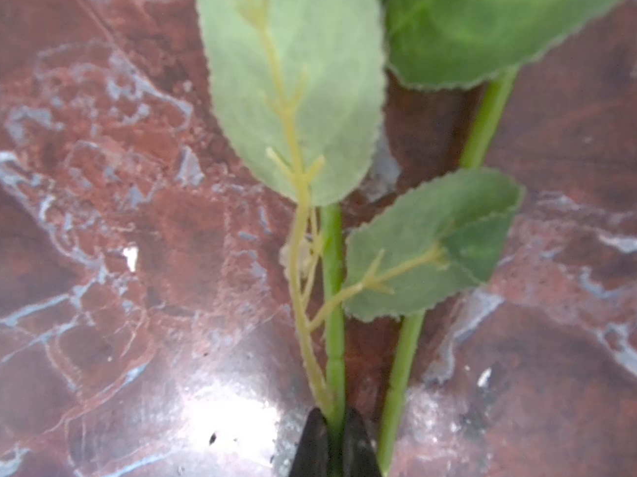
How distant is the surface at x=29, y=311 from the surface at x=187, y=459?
6.3 cm
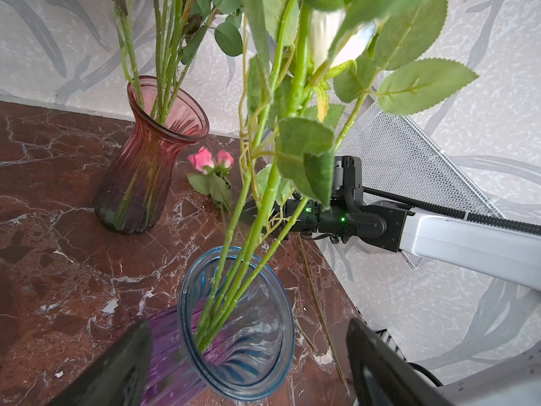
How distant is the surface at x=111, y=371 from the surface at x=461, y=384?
46.4 cm
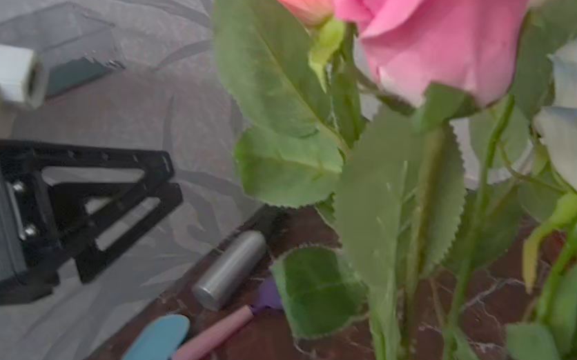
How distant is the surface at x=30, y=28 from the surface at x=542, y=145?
65.1 cm
